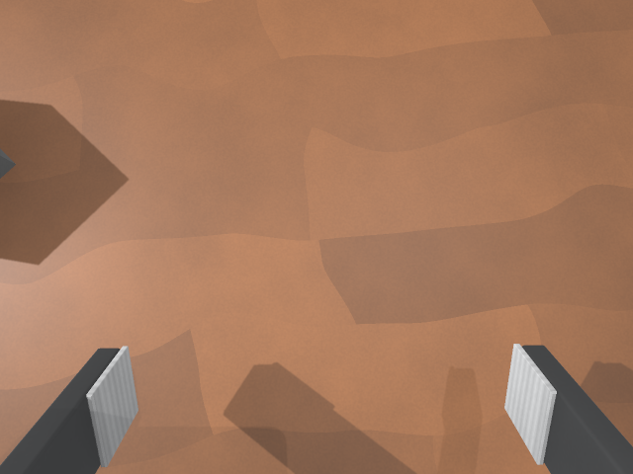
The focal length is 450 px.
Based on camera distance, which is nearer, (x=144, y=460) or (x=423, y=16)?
(x=144, y=460)

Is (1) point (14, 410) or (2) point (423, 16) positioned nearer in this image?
(1) point (14, 410)

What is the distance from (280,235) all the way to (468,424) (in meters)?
0.09

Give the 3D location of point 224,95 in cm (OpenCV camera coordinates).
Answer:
(-3.3, -5.1, 16.2)

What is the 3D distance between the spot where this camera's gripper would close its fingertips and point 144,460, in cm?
6.7

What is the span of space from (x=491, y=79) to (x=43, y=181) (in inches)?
6.37

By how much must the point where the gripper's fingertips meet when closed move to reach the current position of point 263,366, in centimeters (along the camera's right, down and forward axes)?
(-1.8, 0.5, 2.8)

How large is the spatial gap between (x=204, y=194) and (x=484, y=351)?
10.6cm

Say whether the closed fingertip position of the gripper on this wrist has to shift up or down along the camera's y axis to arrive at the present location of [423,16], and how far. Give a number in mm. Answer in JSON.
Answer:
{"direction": "up", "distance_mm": 118}

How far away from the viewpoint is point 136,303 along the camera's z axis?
14.7 centimetres

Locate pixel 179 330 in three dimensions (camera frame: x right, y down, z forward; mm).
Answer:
(-44, 30, 146)

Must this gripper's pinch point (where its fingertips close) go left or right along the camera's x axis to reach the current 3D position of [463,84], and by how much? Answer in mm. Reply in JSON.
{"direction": "right", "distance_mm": 52}

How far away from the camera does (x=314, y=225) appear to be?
153mm

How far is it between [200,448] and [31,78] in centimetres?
14.1

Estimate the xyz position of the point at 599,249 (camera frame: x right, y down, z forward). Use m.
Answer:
(0.096, 0.004, 0.153)

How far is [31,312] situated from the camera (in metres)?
0.15

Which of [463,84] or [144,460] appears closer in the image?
[144,460]

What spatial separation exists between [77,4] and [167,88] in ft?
0.16

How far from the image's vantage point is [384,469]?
0.14 meters

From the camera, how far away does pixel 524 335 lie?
5.79 inches

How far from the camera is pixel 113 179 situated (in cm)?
15.5

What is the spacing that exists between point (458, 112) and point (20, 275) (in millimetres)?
159

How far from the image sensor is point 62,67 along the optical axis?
163 mm

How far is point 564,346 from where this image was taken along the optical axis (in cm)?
14.7

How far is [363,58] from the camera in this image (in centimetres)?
16.5
